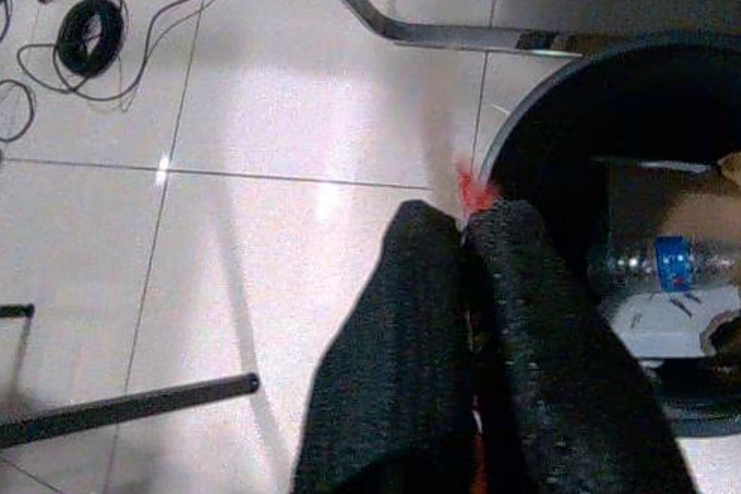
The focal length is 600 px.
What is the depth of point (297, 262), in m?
0.811
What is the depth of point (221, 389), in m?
0.781
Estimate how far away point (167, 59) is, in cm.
102.9
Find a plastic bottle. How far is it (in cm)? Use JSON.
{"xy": [666, 262], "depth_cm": 53.2}
